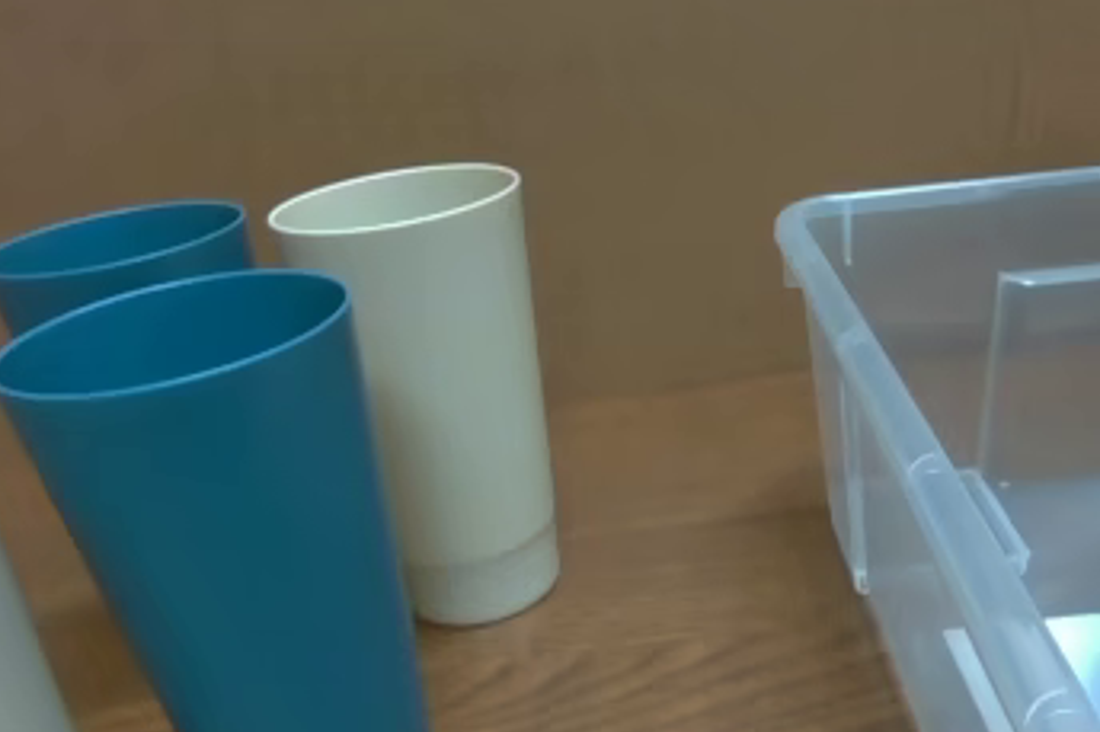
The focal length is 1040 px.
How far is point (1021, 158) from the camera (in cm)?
56.8
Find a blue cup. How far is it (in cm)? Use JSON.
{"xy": [180, 394], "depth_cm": 23.1}
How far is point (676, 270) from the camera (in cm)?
58.9
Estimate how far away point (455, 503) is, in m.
0.392
